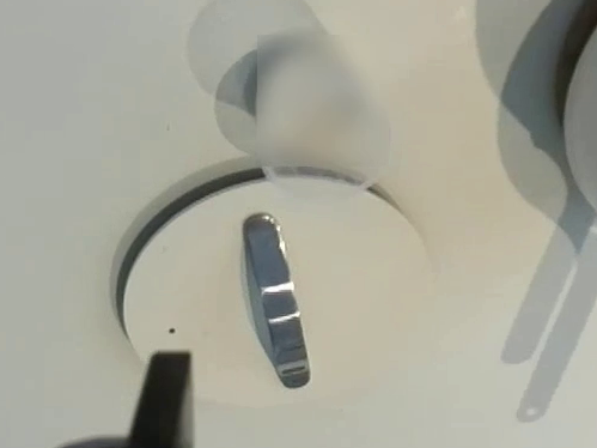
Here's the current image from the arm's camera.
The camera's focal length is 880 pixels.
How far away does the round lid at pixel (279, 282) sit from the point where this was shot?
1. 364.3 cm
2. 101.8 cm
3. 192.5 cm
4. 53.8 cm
4. 53.8 cm
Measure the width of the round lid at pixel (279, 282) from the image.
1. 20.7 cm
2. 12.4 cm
1. 20.7 cm
